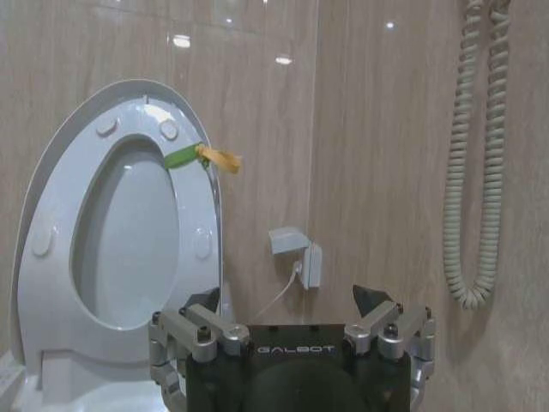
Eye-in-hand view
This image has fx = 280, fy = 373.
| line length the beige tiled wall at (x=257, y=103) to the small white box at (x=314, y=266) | 44.5 cm |
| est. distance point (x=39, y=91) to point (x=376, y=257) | 99.2 cm |
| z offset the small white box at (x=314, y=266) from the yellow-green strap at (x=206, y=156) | 28.5 cm |
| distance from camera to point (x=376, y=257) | 55.5 cm |
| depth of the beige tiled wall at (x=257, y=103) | 93.4 cm |
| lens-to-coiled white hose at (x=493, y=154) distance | 32.0 cm |
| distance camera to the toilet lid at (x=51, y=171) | 55.9 cm |
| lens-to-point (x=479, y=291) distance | 31.2 cm |
